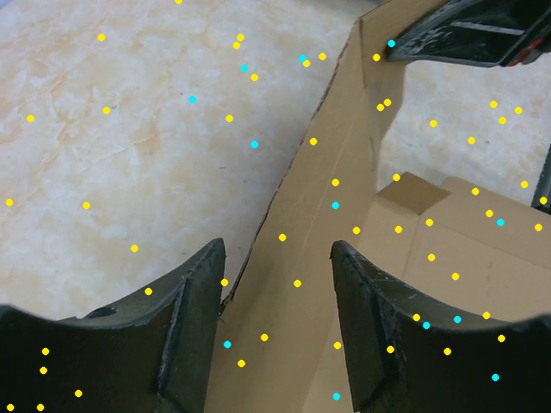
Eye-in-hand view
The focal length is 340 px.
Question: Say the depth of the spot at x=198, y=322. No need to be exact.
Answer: ~10 centimeters.

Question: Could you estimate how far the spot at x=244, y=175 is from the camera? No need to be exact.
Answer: ~39 centimeters.

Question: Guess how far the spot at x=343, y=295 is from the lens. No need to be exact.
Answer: ~13 centimeters.

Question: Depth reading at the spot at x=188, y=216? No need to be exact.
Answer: ~37 centimeters.

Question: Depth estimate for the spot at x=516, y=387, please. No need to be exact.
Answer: ~4 centimeters.

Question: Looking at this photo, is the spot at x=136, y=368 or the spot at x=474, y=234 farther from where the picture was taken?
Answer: The spot at x=474, y=234.

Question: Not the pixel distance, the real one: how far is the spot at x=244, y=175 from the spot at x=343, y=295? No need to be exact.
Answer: ~28 centimeters.

